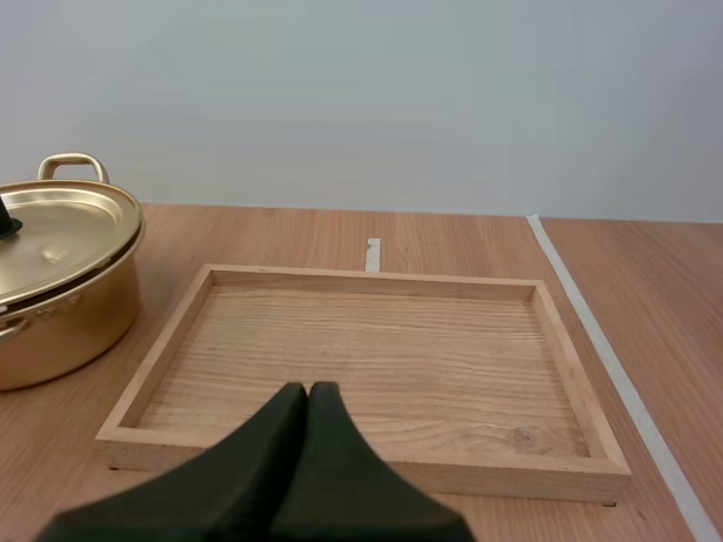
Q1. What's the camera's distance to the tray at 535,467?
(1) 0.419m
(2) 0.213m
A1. 2

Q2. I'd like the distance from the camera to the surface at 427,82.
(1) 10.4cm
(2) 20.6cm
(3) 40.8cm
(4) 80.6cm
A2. 3

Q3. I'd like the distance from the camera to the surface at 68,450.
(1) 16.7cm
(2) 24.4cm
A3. 2

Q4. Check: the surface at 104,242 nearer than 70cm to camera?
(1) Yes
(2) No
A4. 1

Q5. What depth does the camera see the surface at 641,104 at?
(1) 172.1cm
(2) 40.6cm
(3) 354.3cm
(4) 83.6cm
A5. 2

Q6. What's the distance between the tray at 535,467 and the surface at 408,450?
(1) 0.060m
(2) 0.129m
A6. 1

